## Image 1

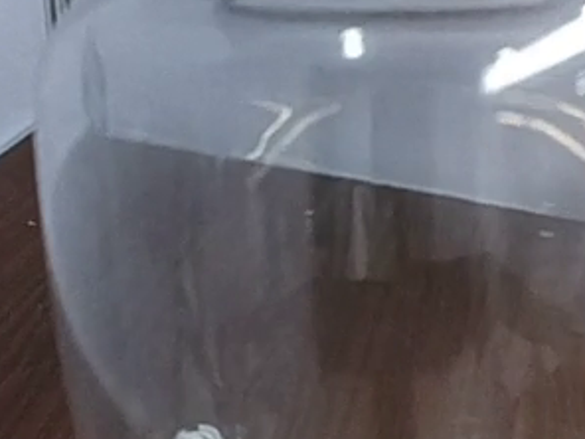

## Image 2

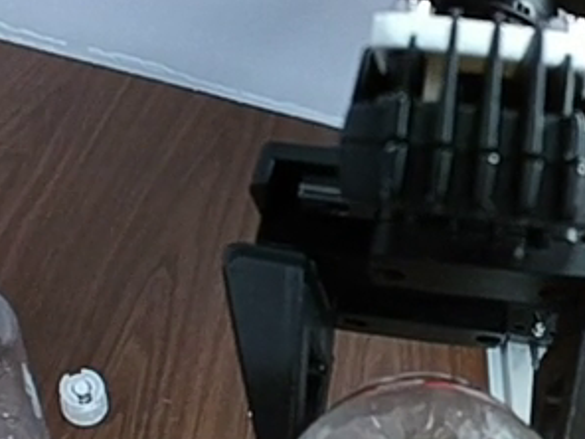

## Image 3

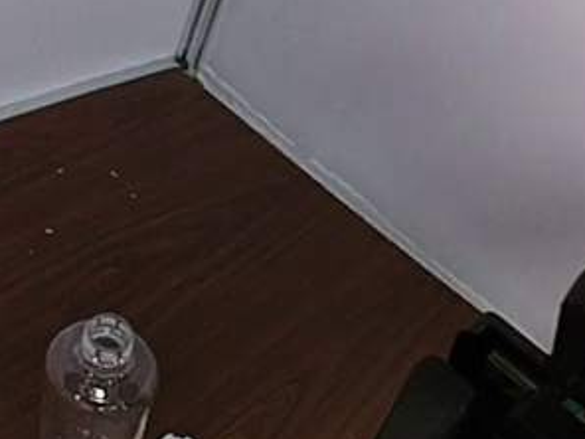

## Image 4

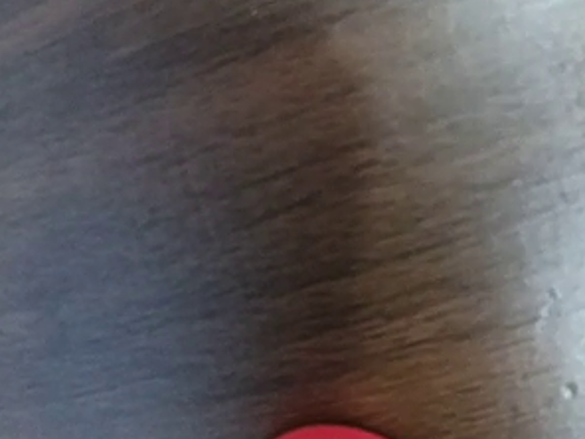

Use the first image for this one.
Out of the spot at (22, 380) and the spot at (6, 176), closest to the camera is the spot at (22, 380).
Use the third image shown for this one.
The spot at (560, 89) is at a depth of 25.8 inches.
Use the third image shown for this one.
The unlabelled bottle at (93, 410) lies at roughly 14.0 inches from the camera.
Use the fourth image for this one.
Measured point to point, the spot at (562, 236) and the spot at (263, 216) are 1.7 inches apart.
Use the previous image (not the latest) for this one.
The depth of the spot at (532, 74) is 26.2 inches.
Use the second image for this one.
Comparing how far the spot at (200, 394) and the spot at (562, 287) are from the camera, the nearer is the spot at (562, 287).
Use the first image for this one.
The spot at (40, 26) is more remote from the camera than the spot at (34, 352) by 12.2 inches.
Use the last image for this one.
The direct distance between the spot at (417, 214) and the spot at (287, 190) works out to 0.7 inches.
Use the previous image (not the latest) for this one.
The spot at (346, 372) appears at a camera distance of 24.1 inches.
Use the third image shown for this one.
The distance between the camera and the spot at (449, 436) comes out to 6.7 inches.
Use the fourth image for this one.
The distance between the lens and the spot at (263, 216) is 3.7 inches.
